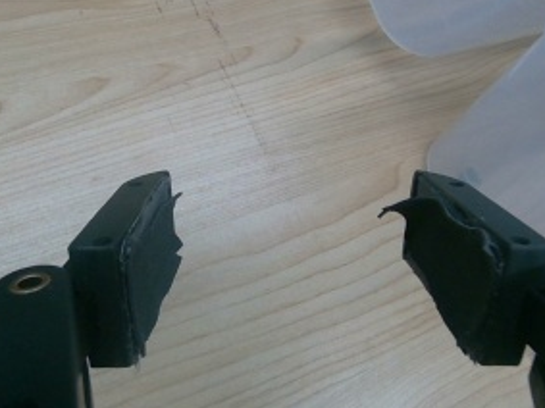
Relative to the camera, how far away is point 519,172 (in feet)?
0.616

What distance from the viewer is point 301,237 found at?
0.203 metres

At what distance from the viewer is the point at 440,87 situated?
0.266 metres

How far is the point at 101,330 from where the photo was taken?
79mm

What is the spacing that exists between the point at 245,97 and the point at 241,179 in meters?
0.051

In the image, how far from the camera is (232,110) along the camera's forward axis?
22.3 centimetres

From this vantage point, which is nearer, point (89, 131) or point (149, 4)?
point (89, 131)

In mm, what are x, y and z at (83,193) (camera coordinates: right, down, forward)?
(-86, -5, 187)

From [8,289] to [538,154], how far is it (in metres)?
0.192

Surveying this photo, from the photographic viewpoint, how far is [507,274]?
76 mm

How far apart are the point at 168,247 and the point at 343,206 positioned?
12.5cm

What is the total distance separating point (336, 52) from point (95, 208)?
0.168m

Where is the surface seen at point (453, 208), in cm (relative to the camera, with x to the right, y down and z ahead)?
(4.0, 0.1, 9.3)

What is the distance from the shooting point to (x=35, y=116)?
0.196 m

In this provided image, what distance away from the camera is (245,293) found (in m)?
0.186

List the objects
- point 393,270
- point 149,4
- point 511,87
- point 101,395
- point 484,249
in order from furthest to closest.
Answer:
point 149,4
point 393,270
point 511,87
point 101,395
point 484,249

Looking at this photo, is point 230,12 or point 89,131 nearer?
point 89,131

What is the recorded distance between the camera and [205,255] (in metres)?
0.189

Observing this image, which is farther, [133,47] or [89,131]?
[133,47]

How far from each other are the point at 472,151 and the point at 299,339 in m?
0.125

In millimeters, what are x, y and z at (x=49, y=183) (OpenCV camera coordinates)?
(-101, -9, 185)

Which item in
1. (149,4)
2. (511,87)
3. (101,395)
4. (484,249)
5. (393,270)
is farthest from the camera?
(149,4)

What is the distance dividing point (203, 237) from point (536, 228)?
150mm
